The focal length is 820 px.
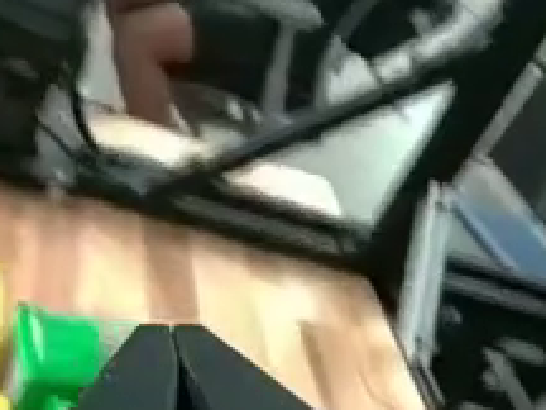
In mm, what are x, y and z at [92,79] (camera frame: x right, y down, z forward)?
(-466, -322, 2069)

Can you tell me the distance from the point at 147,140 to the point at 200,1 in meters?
1.314

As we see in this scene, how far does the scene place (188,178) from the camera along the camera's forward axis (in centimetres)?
72.4

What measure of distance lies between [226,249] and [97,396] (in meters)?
0.654

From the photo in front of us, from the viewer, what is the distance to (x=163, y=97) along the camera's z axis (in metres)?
2.092

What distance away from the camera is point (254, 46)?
6.955ft

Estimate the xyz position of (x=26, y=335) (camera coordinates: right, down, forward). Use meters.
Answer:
(-0.088, 0.047, 0.283)

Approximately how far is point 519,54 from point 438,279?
0.637 ft

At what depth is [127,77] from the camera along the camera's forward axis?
81.20 inches

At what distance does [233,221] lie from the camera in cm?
75.0

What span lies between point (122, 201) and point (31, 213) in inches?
3.64

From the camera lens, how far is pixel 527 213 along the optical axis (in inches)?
145.73

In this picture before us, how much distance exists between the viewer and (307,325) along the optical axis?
2.264 feet

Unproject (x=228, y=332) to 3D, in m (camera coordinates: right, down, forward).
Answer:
(-0.036, 0.098, 0.632)

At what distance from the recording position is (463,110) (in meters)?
0.719

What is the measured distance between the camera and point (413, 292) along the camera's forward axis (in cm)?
73.4

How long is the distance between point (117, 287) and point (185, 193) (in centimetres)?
14.0
